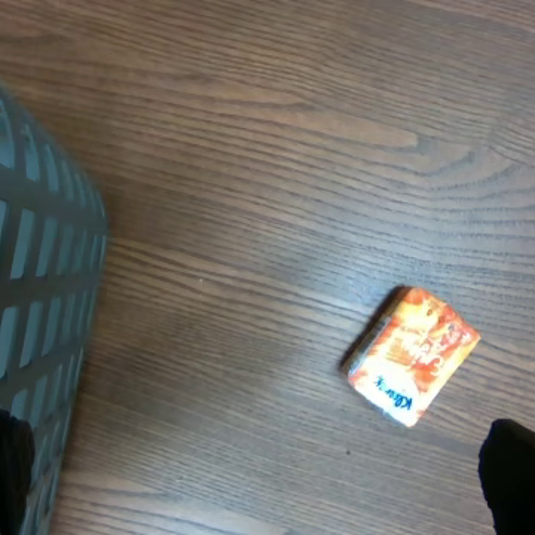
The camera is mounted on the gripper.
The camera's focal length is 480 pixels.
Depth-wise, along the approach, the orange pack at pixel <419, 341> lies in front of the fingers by 182 millimetres.
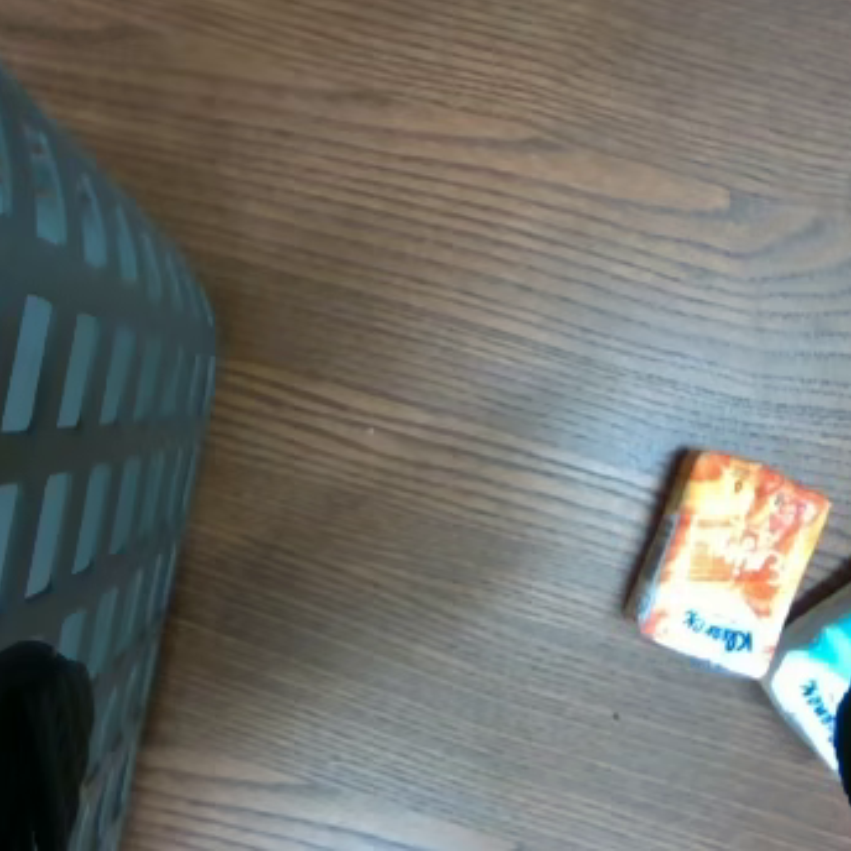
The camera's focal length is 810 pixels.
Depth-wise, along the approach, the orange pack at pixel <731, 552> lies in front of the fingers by 180 millimetres.
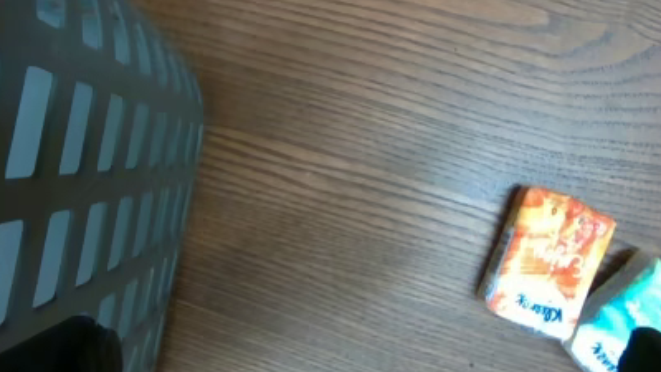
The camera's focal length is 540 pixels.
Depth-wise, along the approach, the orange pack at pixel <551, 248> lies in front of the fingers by 181 millimetres.
